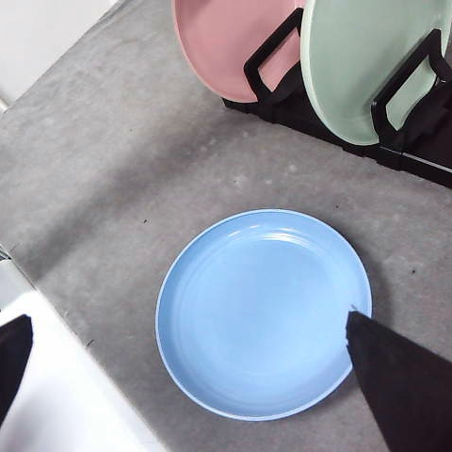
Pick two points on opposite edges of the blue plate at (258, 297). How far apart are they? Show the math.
Physical span ~ 19.5 cm
Edge pixels: (224, 416), (297, 213)
Apparent span = sqrt((297 - 224)**2 + (416 - 213)**2) = 216 px
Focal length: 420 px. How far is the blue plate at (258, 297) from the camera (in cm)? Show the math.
Distance = focal length * physical span / apparent span = 420 * 19.5 / 216 = 37.9 cm
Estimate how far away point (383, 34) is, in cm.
40.0
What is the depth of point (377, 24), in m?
0.39
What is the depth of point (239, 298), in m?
0.41
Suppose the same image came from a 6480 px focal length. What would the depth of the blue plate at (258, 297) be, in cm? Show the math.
Distance = focal length * physical span / apparent span = 6480 * 19.5 / 216 = 585.0 cm
